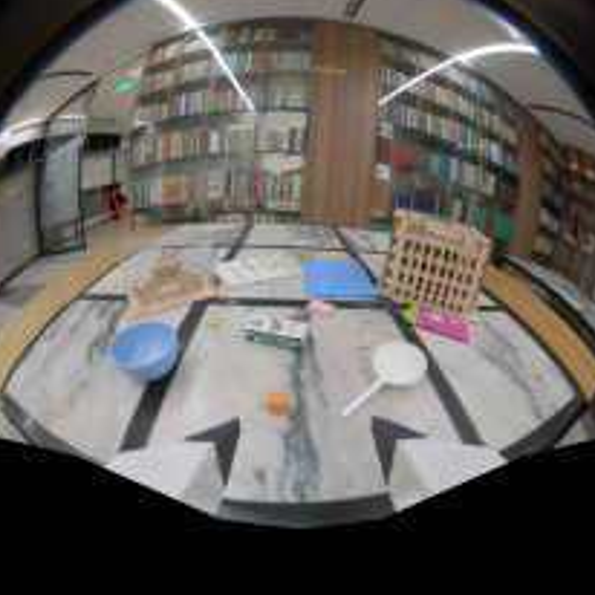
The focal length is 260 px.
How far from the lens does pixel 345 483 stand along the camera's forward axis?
0.903 feet

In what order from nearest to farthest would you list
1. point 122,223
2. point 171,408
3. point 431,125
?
1. point 171,408
2. point 431,125
3. point 122,223

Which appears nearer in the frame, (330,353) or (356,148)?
(330,353)

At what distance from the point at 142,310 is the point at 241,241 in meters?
0.78

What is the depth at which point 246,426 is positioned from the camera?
362 mm

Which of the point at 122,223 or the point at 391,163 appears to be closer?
the point at 391,163

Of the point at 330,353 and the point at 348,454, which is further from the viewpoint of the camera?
the point at 330,353

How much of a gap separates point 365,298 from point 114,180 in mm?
7338

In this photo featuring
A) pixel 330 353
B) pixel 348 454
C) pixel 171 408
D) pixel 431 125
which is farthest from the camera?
pixel 431 125

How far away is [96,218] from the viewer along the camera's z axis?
409.9 centimetres

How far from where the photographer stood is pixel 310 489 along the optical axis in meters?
0.27

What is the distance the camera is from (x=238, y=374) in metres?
0.47

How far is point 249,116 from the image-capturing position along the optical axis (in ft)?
6.53

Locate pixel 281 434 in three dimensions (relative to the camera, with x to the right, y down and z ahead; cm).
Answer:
(-2.5, 21.4, 35.3)

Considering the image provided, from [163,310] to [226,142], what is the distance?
2119 mm

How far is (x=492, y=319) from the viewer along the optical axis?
2.336 feet

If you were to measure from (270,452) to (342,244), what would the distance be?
1205 mm

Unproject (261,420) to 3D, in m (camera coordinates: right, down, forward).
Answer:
(-0.059, 0.200, 0.375)

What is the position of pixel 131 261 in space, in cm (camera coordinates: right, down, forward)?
(-48.6, -10.8, 61.8)

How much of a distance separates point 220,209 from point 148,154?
1.10m

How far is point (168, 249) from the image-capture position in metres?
0.68

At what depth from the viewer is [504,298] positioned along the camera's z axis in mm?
918

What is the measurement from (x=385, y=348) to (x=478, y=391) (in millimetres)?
247
